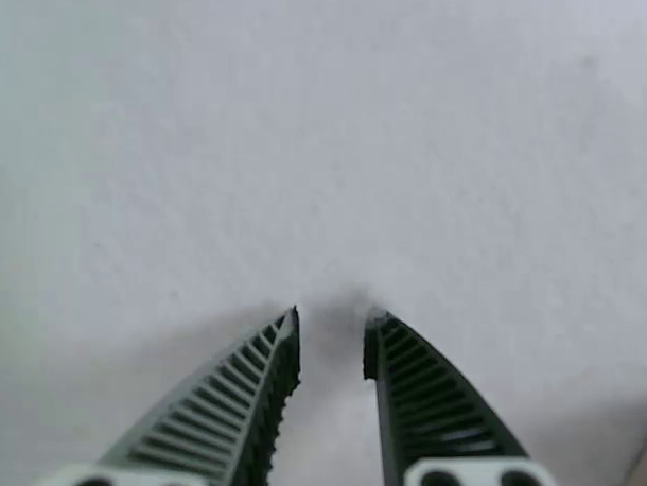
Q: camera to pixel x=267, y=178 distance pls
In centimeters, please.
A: I'd say 13.2 centimeters.
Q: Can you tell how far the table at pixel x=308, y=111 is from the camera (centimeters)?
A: Around 12.8 centimeters.
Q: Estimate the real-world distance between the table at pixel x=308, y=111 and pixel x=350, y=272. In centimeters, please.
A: My estimate is 4.6 centimeters.
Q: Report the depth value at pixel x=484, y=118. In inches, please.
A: It's about 5.0 inches away.
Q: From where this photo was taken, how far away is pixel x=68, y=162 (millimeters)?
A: Somewhere near 134 millimeters.
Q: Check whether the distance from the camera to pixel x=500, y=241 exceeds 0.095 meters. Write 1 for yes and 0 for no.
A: 1
